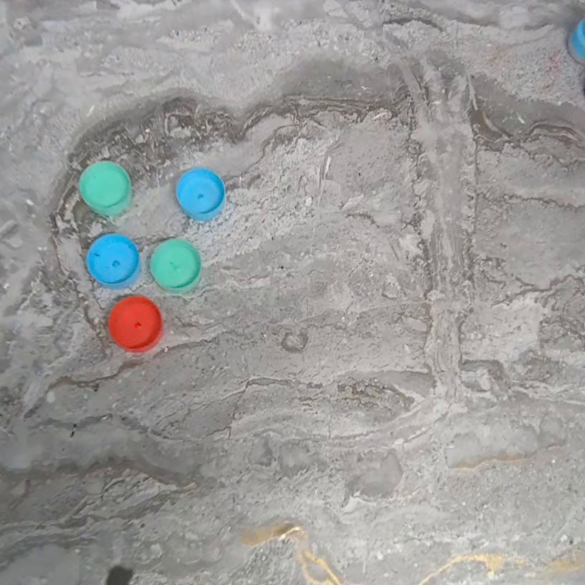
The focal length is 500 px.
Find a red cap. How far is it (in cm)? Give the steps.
Position in the image: (136, 324)
Edges: (108, 324), (164, 324)
Size in pixels = 164 − 108 = 56 px
Real size ≈ 2.7 cm
Depth = focal length × real size / size in pixels = 500 × 2.7 / 56 = 24.1 cm
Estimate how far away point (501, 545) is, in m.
0.25
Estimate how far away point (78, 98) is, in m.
0.28
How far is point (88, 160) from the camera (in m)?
0.28
